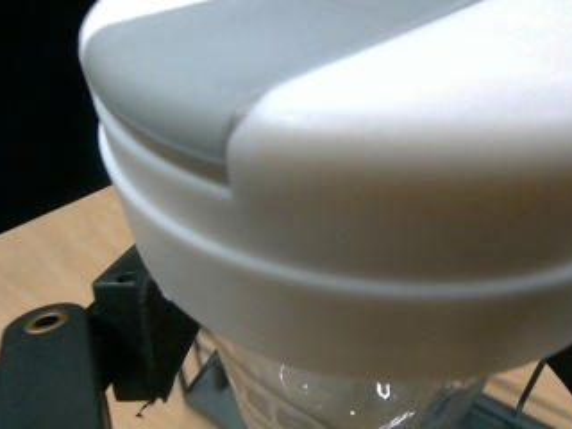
distance from camera to the spot at pixel (52, 145), in metres? Leave out the unit.
Answer:
0.665
the spot at pixel (22, 243) or the spot at pixel (8, 159) nearer to camera
Answer:
spot at pixel (22, 243)
Which is farther away in this picture, the spot at pixel (117, 344) or the spot at pixel (61, 197)?
Answer:
spot at pixel (61, 197)
From the camera, how far is the spot at pixel (156, 360), in metres? Leave out the unit.
Answer:
0.075
I need to know: is the spot at pixel (25, 159) over 0.5 meters from the camera? Yes or no?
Answer:
yes
I want to know how far the spot at pixel (22, 243) is from the spot at pixel (52, 145). (Unit: metres) Leave out the unit.
Answer:
0.297
